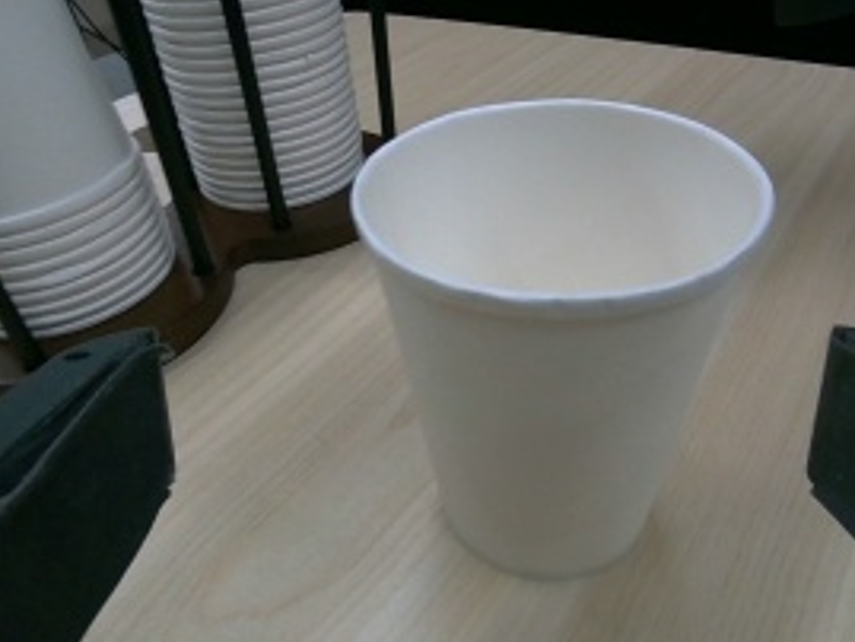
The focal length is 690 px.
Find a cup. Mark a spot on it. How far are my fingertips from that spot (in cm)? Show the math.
Where the fingertips would meet: at (494, 348), depth ~ 11.4 cm
Cup: at (564, 217), depth ~ 16.2 cm
Ahead = object depth - fingertip depth = 16.2 - 11.4 = 4.8 cm
Right of the fingertips ~ 2.1 cm
Down from the fingertips ~ -2.7 cm
Straight-line distance = sqrt(ahead**2 + right**2 + down**2) = sqrt(4.8**2 + 2.1**2 + (-2.7)**2) = 5.9 cm
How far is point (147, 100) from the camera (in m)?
0.216
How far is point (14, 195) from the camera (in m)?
0.202
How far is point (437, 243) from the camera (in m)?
0.153
